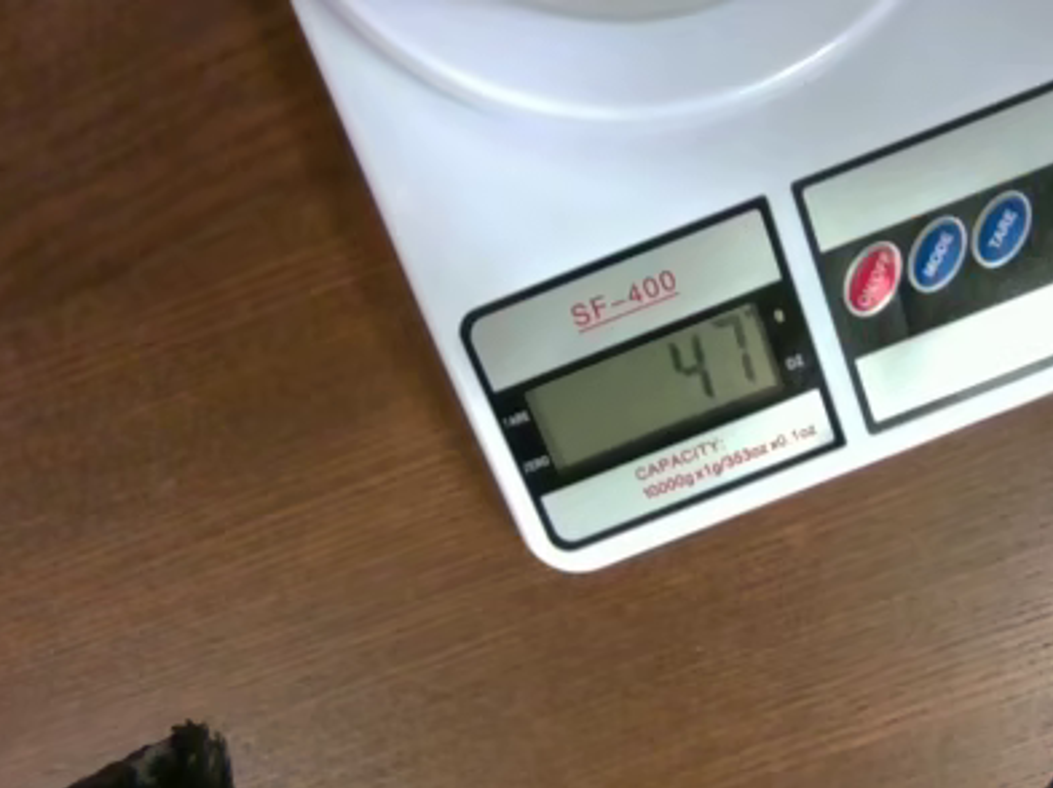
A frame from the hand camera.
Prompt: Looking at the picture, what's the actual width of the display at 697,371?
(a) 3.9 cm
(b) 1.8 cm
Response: b

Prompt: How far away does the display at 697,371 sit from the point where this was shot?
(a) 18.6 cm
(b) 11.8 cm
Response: a

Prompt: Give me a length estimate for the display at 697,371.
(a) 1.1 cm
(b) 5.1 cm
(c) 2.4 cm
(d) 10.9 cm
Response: b

